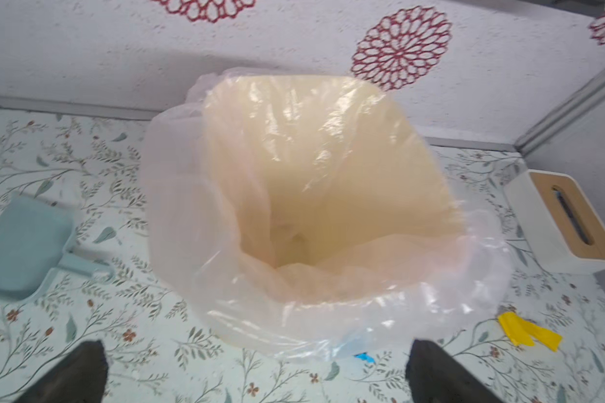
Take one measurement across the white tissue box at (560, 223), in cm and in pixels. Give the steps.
True span ~ 15.1 cm
Opposite edges: (528, 244), (591, 204)
Span in the image = sqrt((591 - 528)**2 + (244 - 204)**2) = 75 px
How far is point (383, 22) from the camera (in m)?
0.53
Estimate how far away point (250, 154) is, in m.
0.33
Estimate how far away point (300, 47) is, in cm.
55.8
